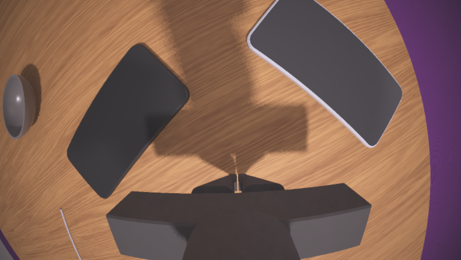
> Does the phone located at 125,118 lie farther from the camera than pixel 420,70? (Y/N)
N
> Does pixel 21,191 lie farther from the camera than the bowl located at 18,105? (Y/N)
Y
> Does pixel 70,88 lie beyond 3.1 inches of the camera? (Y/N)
Y
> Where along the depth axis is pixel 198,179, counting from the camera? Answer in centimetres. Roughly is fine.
It's roughly 17 centimetres from the lens.
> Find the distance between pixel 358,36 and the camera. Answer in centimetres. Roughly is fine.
Its depth is about 15 centimetres.
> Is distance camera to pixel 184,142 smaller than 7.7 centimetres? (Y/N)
N
